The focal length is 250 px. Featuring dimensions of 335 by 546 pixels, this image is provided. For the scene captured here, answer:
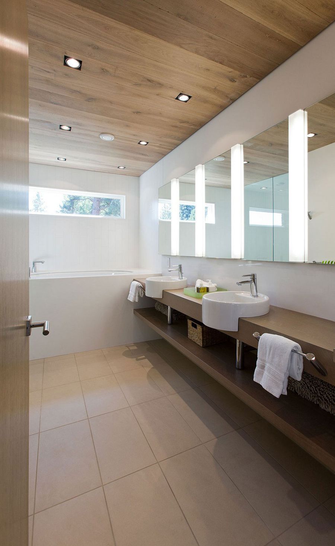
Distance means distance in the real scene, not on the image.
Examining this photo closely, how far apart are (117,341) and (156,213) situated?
193 centimetres

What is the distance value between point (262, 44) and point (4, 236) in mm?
2019

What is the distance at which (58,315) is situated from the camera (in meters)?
3.11

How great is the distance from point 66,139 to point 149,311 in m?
2.38

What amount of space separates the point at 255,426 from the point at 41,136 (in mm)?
3647

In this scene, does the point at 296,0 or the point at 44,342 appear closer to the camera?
the point at 296,0

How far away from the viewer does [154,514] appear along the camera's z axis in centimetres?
122

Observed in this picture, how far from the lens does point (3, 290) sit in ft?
1.69

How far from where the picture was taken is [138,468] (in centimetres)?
149

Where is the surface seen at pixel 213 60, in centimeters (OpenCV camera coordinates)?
(32, -150, 176)

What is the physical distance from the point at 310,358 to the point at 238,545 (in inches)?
34.5

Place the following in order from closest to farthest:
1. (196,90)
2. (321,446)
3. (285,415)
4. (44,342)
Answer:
(321,446) < (285,415) < (196,90) < (44,342)

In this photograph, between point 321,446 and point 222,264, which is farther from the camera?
point 222,264

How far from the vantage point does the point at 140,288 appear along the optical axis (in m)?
3.18

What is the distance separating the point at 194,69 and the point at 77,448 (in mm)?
2779

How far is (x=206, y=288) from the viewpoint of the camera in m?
2.19

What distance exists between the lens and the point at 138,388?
92.7 inches

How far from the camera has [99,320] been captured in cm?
333

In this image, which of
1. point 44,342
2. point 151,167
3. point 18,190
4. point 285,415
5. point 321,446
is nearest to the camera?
point 18,190

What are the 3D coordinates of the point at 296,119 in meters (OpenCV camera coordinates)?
(0.85, -1.01, 1.66)

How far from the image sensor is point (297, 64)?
5.44 feet

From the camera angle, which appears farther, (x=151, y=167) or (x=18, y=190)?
(x=151, y=167)

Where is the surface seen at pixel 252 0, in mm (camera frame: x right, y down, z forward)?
(457, -1474, 1354)
